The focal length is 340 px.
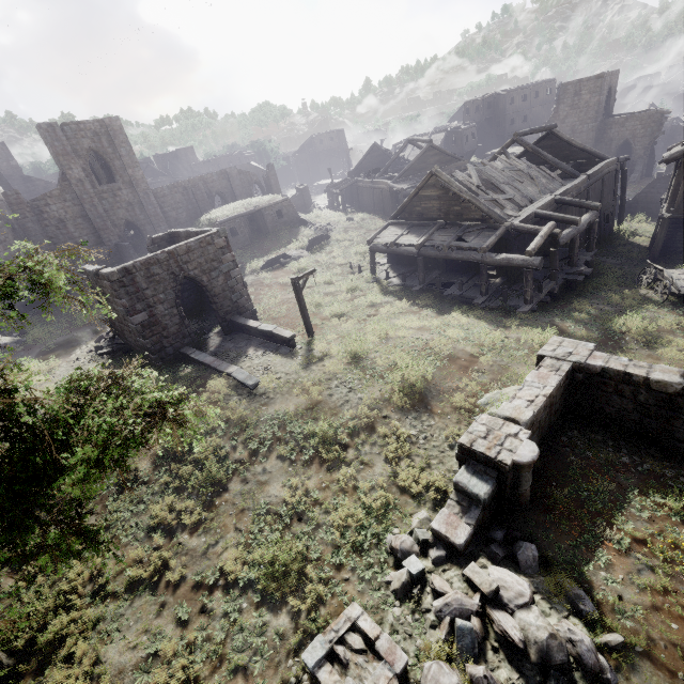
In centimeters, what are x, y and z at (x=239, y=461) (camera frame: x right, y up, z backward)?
(-332, -388, -1114)

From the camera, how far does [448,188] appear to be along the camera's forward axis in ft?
66.4

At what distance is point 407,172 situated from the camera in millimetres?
33844

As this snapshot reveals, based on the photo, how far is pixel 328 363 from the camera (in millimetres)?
14336

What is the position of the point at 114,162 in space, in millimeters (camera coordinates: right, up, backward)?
(-20264, 15973, -30516)

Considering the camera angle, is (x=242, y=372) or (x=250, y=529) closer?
(x=250, y=529)

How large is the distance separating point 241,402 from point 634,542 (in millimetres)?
11939

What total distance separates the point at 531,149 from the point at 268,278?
833 inches

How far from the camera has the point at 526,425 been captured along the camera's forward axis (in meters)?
8.75

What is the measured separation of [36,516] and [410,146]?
194 ft

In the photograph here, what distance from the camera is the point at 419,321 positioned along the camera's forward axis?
58.4ft

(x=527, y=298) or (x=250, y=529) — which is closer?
(x=250, y=529)

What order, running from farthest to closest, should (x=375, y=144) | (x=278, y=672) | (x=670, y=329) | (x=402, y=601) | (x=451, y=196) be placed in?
(x=375, y=144)
(x=451, y=196)
(x=670, y=329)
(x=402, y=601)
(x=278, y=672)

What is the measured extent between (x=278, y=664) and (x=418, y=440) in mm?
6649

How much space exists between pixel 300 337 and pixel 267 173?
31.6 metres

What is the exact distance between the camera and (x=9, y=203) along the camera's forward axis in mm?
26031

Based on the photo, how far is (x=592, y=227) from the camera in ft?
64.2

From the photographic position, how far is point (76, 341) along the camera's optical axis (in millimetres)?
21156

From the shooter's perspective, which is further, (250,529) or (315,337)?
(315,337)

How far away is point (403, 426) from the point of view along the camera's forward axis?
38.7ft

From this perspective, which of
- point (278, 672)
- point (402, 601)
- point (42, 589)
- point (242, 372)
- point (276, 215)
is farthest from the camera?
point (276, 215)

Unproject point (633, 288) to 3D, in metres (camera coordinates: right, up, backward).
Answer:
(15.85, 2.94, -18.61)

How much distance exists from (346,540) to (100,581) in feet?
19.9
